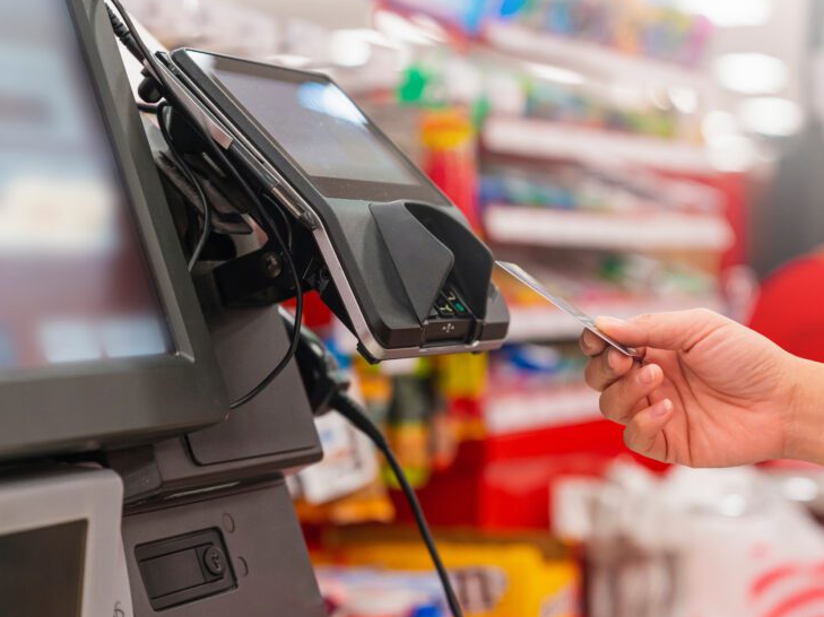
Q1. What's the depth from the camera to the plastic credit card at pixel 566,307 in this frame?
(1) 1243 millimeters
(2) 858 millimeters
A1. (2) 858 millimeters

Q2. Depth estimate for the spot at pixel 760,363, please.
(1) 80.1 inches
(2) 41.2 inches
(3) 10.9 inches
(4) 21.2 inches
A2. (2) 41.2 inches

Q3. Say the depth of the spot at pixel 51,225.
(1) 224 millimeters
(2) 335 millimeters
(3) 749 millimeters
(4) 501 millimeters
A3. (3) 749 millimeters

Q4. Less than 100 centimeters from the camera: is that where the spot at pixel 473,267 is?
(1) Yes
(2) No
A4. (1) Yes

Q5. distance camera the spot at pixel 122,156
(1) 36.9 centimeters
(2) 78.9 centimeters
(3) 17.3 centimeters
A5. (2) 78.9 centimeters

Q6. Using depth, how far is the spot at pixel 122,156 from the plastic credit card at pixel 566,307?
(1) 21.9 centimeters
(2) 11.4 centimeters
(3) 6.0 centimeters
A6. (1) 21.9 centimeters

